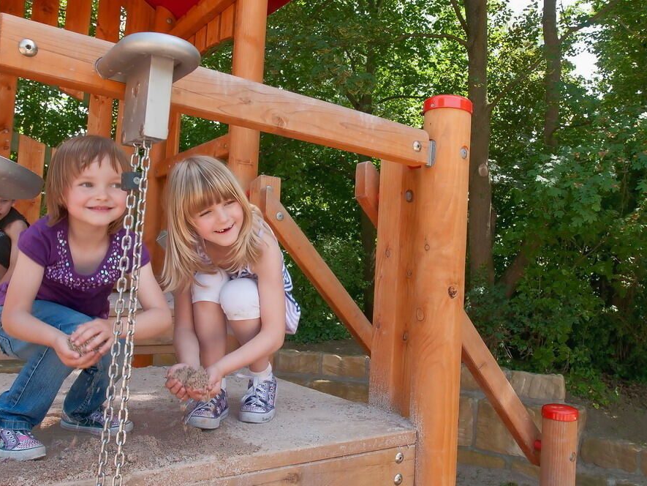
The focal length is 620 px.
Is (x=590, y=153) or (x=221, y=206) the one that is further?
(x=590, y=153)

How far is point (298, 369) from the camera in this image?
5.87m

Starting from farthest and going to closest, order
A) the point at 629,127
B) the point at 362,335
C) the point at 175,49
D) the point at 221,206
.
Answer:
the point at 629,127
the point at 362,335
the point at 221,206
the point at 175,49

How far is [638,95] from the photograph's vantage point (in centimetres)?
635

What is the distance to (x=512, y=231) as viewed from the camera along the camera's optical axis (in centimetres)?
598

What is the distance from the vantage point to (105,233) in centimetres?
177

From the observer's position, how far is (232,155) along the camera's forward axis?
11.8 feet

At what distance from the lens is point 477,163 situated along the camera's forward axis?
21.6 ft

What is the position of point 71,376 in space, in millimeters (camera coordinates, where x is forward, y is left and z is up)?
(2732, 1098, -581)

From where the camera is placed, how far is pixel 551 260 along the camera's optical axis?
6.26m

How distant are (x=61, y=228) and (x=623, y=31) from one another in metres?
6.44

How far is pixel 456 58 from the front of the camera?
8705 mm

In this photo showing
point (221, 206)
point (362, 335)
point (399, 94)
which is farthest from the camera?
point (399, 94)

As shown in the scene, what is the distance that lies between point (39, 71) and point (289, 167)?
6243mm

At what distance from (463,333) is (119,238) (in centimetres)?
145

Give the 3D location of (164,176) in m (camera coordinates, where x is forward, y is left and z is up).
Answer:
(4.66, 1.19, 0.49)

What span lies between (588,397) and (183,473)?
4832 millimetres

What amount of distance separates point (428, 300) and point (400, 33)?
237 inches

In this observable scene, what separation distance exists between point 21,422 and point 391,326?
125 centimetres

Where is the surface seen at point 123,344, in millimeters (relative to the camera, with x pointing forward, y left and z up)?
(1914, 612, -310)

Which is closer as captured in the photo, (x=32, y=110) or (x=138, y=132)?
(x=138, y=132)

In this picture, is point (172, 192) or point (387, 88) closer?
point (172, 192)

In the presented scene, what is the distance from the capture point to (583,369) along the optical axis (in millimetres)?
5795
